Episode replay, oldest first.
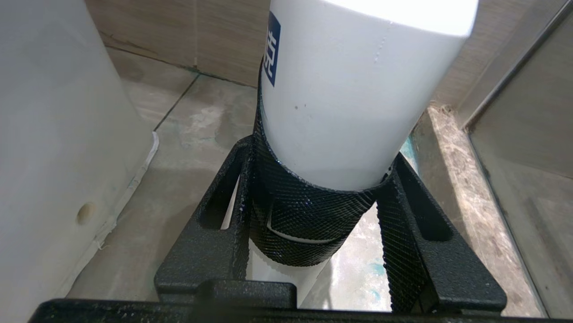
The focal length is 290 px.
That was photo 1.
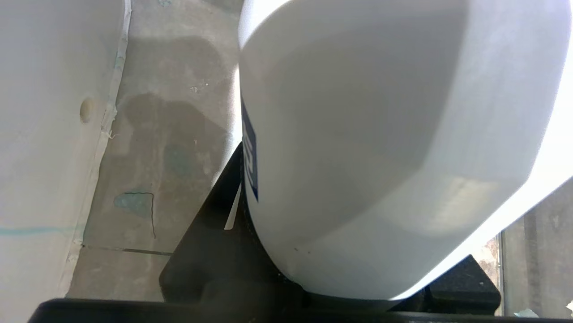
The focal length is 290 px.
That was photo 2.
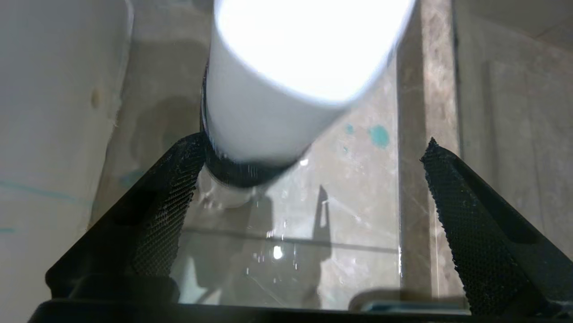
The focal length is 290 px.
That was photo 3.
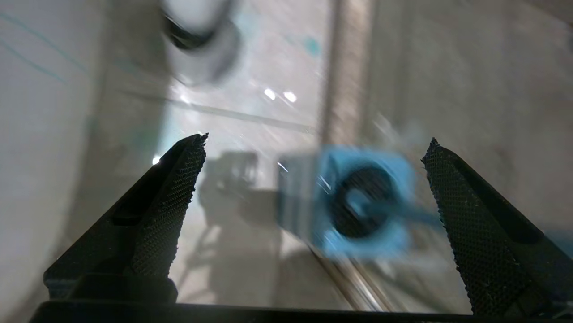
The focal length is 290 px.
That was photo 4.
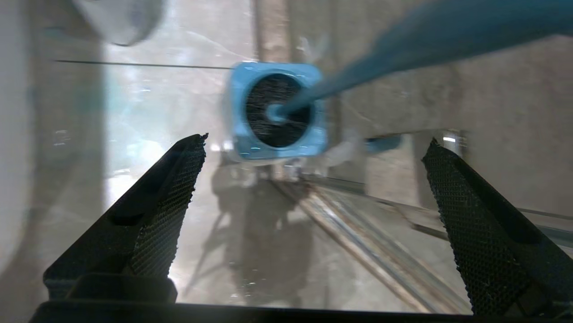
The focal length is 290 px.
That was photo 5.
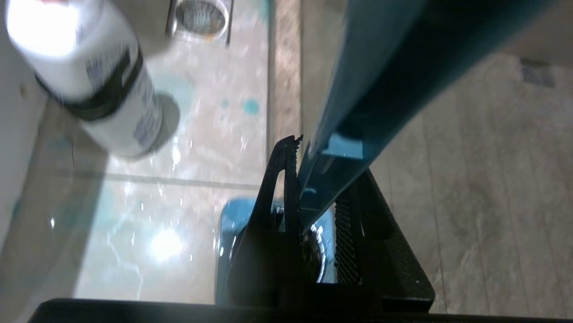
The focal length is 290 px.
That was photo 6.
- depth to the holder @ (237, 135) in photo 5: 29.3 cm
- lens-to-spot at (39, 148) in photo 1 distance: 18.5 cm
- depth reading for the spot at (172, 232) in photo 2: 24.4 cm
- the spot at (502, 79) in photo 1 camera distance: 37.3 cm
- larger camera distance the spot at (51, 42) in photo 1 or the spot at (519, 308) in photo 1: the spot at (519, 308) in photo 1
